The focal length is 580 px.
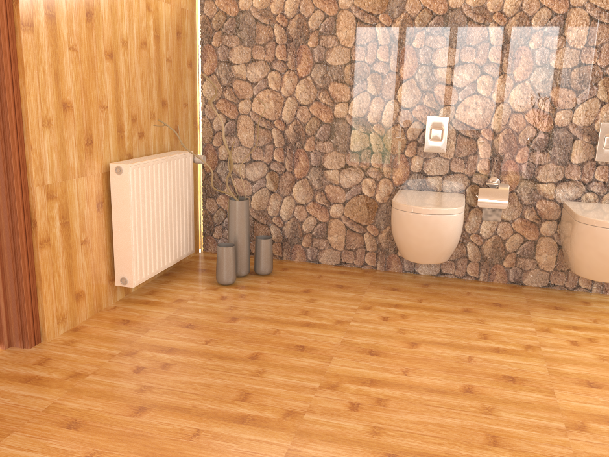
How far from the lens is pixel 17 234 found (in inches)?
87.1

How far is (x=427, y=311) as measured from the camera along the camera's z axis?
2.87 m

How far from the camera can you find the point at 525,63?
9.98 ft

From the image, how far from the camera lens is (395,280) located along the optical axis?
3345mm

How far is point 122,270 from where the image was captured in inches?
109

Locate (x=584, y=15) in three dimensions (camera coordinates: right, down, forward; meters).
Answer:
(1.41, -1.07, 2.93)

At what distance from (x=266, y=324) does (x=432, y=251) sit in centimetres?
95

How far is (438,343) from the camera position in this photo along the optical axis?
251cm

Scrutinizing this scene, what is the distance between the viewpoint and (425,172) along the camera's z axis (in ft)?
10.8

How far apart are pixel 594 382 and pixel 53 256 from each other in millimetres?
2208

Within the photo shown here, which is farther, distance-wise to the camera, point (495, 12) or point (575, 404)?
point (495, 12)

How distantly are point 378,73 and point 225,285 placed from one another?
1.46 meters

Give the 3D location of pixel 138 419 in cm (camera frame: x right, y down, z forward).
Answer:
(-54, 62, 186)

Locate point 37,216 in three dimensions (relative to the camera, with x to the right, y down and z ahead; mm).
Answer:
(-1058, -48, 2265)

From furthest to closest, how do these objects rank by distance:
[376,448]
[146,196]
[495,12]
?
[495,12]
[146,196]
[376,448]

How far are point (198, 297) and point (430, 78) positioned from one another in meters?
1.73

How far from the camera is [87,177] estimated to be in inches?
101

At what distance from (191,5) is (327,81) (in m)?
0.92

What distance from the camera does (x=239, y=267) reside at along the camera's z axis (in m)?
3.26

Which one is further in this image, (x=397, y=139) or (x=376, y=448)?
(x=397, y=139)

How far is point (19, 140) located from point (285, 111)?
163 centimetres

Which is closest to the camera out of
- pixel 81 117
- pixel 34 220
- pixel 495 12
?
pixel 34 220

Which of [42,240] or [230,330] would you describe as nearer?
[42,240]
